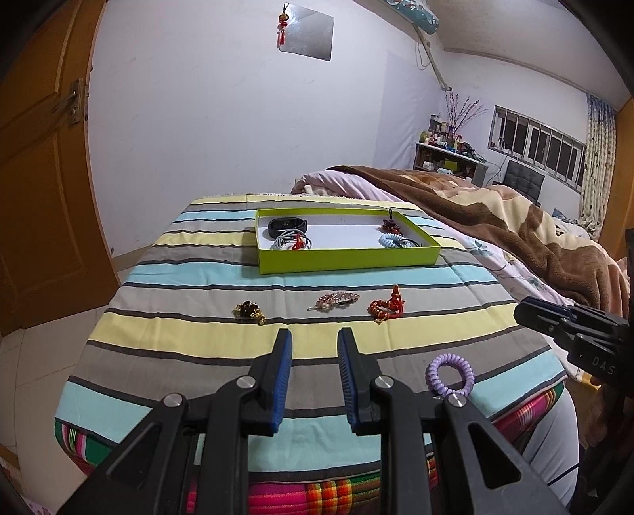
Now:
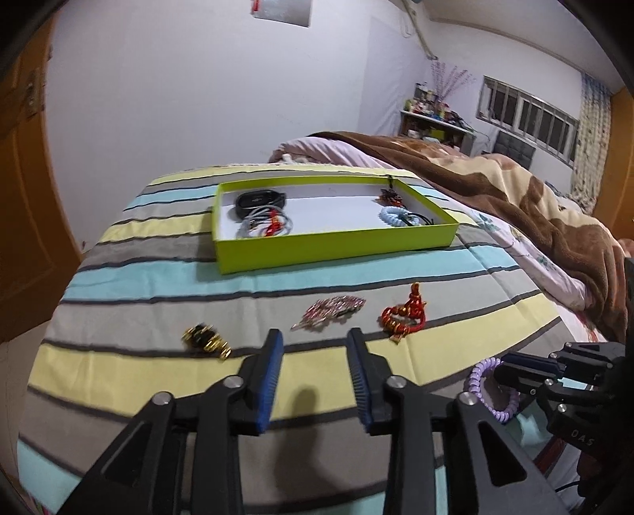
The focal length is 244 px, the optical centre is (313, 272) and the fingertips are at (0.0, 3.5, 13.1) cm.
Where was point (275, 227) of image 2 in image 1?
[299, 245]
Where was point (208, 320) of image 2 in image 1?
[251, 300]
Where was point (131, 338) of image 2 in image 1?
[191, 310]
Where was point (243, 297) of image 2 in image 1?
[275, 289]
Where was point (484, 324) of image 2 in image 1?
[451, 320]
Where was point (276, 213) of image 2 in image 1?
[300, 235]
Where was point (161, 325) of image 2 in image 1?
[215, 303]
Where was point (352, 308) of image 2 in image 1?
[350, 300]
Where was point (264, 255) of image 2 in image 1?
[290, 263]
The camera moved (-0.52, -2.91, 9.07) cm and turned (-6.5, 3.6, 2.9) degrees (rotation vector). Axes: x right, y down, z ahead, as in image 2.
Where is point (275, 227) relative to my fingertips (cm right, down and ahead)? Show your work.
Match in image 1: (299, 245)
Lens distortion: too large to triangulate
Depth ≈ 24.8 cm
Right of the camera = (x − centre x) × depth / focal length = (275 − 313) × 24.8 / 244 = -3.9 cm
Down from the camera = (y − centre y) × depth / focal length = (227 − 272) × 24.8 / 244 = -4.6 cm
From the fingertips = (right, down, depth) − fingertips = (-3.9, -4.6, 24.8) − (0.0, 3.5, 13.1) = (-3.9, -8.1, 11.7) cm
Between the fingers? no
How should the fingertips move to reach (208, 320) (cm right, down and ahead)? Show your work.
Match in image 1: (251, 300)
Lens distortion: small
Without the rotation = (251, 300) rotated by (6.5, -3.6, -2.9) degrees = (236, 276)
Shift in y = 276 − 320 = -44 px
Pixels from centre = 276 − 272 = 4 px
Depth = (focal length × move down − pixels from centre × move ahead) / shift = (244 × (-2.91) − 4 × 9.07) / (-44) = (-710.04 − 36.28) / (-44) = -746.32 / (-44) = 17.0 cm
Right of the camera ≈ -7.9 cm
Down from the camera ≈ 3.7 cm
From the fingertips = (right, down, depth) − fingertips = (-7.9, 3.7, 17.0) − (0.0, 3.5, 13.1) = (-7.9, 0.2, 3.9) cm
Between the fingers? no
